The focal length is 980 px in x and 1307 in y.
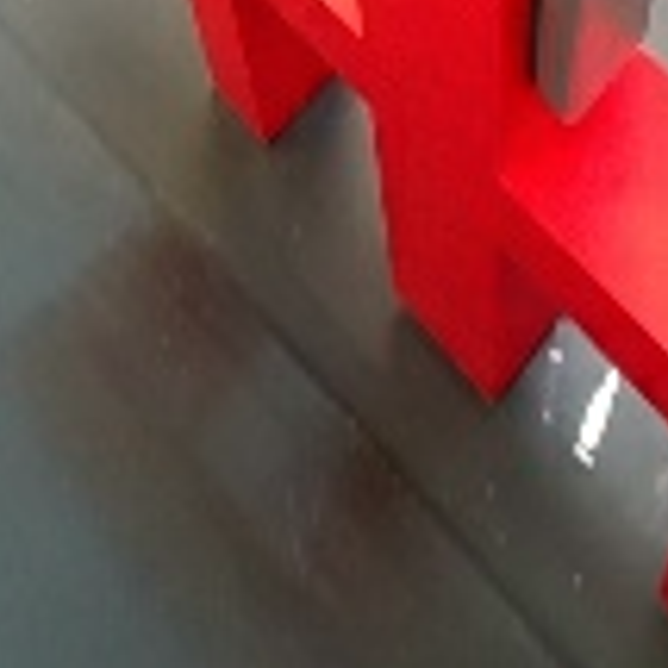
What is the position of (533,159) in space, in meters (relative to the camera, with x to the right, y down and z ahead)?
(0.033, -0.022, 0.157)

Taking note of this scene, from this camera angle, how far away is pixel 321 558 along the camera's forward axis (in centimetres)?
20.5

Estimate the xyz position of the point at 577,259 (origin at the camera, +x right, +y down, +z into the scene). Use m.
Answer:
(0.038, -0.009, 0.150)

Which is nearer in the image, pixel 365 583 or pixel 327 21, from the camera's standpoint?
pixel 327 21

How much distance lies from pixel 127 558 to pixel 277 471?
32 millimetres

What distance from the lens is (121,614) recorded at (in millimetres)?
205

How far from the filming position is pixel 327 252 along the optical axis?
0.752 ft

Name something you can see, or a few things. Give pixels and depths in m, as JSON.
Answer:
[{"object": "dark floor", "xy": [252, 408], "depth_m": 0.215}]

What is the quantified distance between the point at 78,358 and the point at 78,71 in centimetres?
6.3

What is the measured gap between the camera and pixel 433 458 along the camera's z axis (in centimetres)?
21.2

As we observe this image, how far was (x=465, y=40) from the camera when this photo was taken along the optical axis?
14.2cm

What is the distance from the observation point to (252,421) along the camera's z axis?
0.703 feet

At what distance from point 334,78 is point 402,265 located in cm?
4.9

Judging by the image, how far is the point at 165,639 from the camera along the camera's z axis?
203 millimetres

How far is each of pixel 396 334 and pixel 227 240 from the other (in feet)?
0.14

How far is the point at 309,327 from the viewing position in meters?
0.22

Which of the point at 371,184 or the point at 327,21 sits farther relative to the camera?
the point at 371,184
